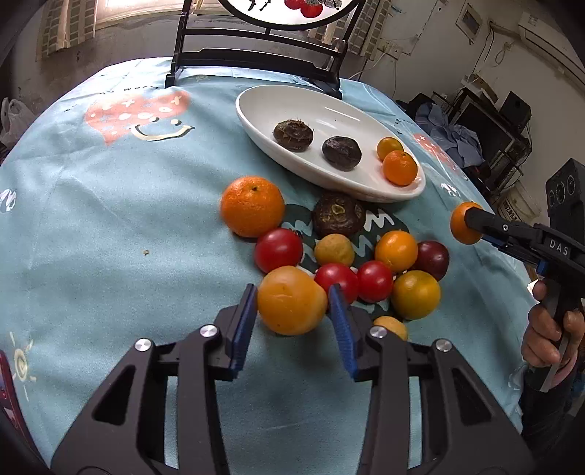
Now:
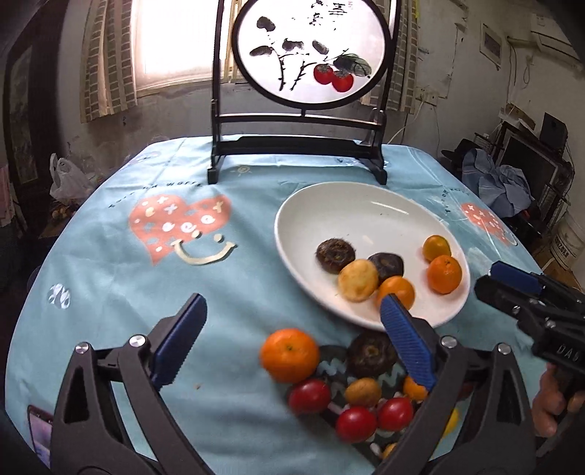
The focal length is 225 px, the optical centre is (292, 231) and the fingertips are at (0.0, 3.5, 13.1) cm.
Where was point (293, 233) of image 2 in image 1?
[252, 114]
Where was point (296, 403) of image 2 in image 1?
[264, 254]
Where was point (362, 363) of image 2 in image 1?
[330, 221]
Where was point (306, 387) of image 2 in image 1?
[273, 236]
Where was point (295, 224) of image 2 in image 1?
[254, 109]
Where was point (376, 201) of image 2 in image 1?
[330, 108]
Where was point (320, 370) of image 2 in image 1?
[285, 227]
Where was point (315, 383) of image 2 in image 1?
[283, 231]
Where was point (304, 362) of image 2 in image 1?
[269, 208]
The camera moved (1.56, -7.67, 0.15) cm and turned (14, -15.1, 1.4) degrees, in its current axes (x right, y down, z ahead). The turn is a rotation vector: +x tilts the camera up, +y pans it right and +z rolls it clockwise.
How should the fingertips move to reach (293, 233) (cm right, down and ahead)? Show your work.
Match in image 1: (252, 114)
Lens distortion: too large to triangulate
Depth by eye ≈ 26.5 cm
Right of the camera = (x - centre x) · depth / focal length = (293 - 292) · 26.5 / 225 = 0.1 cm
Down from the camera = (y - centre y) · depth / focal length = (233 - 231) · 26.5 / 225 = 0.2 cm
Offset = (right, down, depth) - fingertips = (0.1, 0.2, 26.5) - (0.0, 3.5, 13.1) = (0.1, -3.3, 13.4) cm
Between the fingers? no
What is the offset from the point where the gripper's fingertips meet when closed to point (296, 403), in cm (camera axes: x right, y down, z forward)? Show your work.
Match in image 1: (264, 254)
Lens distortion: too large to triangulate
Depth by eye ≈ 12.5 cm
Right of the camera ≈ 0.3 cm
Down from the camera ≈ 12.2 cm
Offset = (right, down, depth) - fingertips = (0.3, 12.2, 12.5) - (0.0, 3.5, 13.1) = (0.3, 8.7, -0.6) cm
Between the fingers? no
